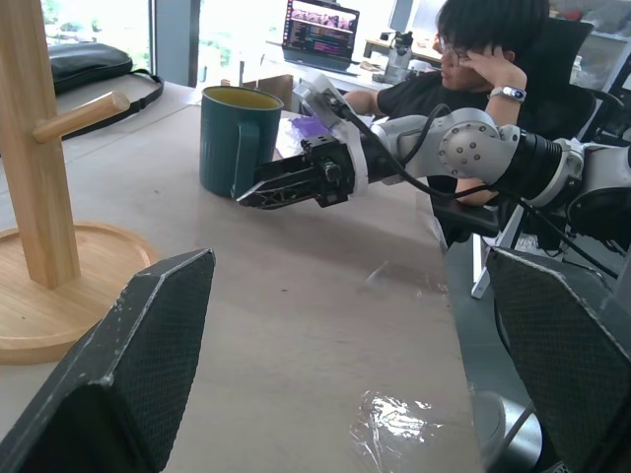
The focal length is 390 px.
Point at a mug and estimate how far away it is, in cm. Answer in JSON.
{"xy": [237, 139], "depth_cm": 35.5}
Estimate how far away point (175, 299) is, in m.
0.075
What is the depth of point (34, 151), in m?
0.191
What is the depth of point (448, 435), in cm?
21.9
